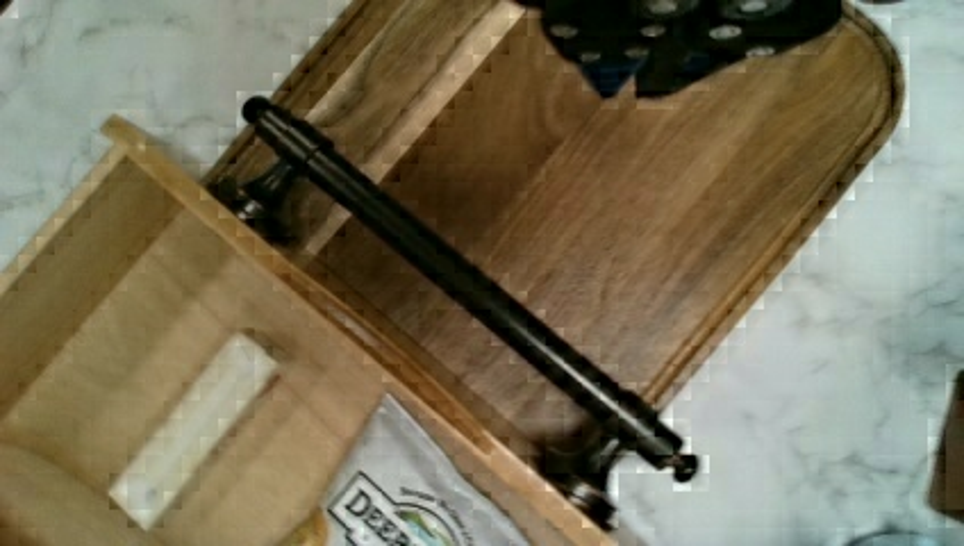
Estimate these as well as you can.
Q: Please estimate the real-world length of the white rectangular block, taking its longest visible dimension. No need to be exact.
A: 12 cm
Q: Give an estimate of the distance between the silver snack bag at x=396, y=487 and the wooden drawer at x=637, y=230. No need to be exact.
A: 21 cm
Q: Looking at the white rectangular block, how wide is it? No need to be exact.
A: 3 cm
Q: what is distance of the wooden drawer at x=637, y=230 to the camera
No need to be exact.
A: 43 cm
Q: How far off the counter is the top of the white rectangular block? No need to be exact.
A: 6 cm
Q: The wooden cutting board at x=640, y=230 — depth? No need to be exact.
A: 43 cm
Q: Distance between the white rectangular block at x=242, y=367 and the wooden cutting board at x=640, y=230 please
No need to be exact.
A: 24 cm
